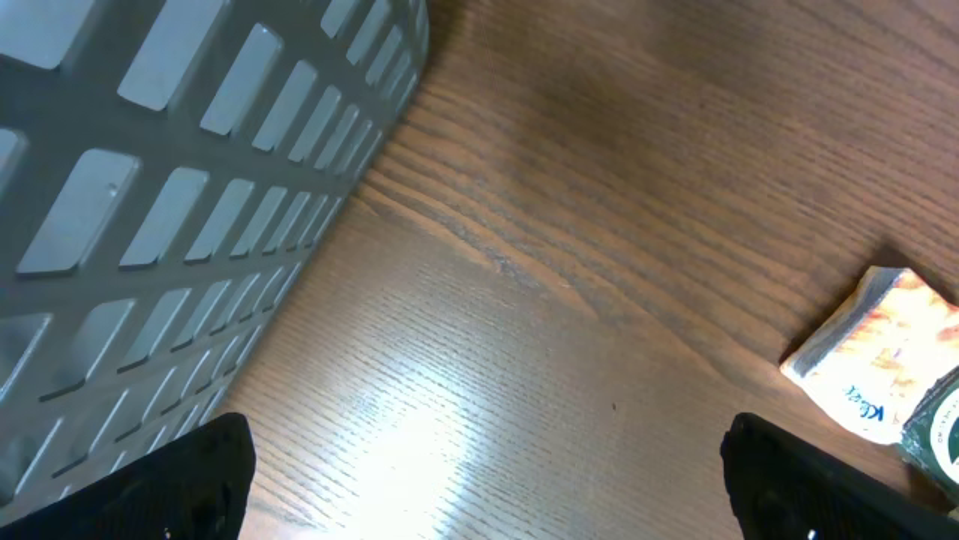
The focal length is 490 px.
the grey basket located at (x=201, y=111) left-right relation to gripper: left
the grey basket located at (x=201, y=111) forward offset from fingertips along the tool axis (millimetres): 36
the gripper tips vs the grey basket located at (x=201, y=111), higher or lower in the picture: lower
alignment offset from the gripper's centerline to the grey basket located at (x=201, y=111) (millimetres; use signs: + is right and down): (-59, -57)
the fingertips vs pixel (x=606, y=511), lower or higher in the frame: higher
